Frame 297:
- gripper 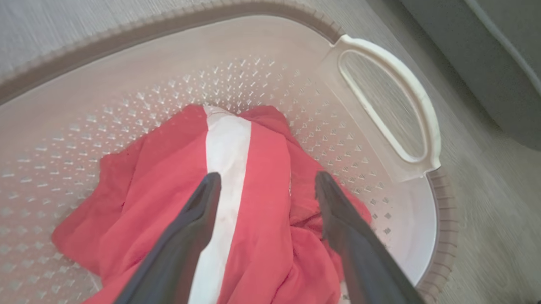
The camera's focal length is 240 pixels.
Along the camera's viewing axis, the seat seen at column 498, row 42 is 27.6 cm out.
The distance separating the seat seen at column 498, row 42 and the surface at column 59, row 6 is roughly 57.4 cm.
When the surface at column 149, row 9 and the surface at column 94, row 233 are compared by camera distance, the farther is the surface at column 149, row 9.
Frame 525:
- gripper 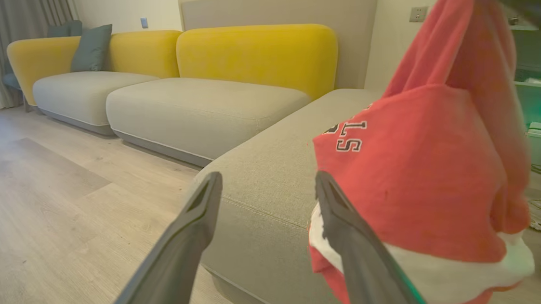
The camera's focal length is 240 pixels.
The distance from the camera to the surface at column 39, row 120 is 208.3 cm.
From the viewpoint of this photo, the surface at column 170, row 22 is 213.4 cm away.
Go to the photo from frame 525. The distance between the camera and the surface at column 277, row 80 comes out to 141.4 cm.
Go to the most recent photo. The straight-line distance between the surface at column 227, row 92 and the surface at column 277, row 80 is 35.5 cm.
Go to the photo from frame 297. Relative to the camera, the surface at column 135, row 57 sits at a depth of 15.2 cm.
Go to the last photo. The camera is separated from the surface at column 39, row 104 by 201.9 cm.
